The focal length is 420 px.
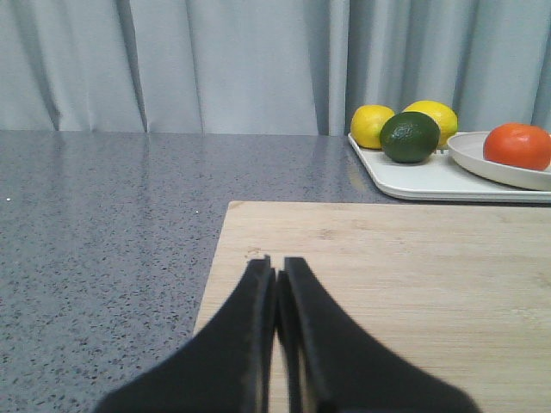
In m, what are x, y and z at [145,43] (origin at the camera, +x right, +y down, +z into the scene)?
(-0.195, -0.216, 0.636)

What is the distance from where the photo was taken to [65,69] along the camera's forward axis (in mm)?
650

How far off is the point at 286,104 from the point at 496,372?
0.538 m

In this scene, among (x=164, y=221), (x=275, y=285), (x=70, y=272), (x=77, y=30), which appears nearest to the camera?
(x=275, y=285)

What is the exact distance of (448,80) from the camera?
2.257ft

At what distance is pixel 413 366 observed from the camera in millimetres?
68

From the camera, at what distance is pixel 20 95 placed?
66.2 cm

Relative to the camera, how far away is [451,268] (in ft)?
0.926

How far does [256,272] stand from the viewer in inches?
4.41

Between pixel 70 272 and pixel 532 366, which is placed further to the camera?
pixel 70 272

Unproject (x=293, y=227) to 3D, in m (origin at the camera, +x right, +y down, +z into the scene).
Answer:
(0.013, 0.032, 0.332)

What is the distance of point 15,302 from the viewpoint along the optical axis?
26.4 cm

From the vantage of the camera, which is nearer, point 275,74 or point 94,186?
point 94,186

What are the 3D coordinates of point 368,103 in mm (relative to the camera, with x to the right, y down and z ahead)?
(153, -140, 704)

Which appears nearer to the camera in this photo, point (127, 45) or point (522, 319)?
point (522, 319)

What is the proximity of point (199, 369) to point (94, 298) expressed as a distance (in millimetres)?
230

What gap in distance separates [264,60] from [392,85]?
0.733 ft

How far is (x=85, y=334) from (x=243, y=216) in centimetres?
14.9

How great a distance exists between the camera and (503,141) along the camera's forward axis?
1.570 feet

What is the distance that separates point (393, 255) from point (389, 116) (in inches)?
13.00

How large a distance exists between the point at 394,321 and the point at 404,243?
0.315 ft

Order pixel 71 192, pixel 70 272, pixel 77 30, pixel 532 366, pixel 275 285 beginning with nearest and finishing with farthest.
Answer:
1. pixel 275 285
2. pixel 532 366
3. pixel 70 272
4. pixel 71 192
5. pixel 77 30

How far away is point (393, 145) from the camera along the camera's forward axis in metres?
0.520
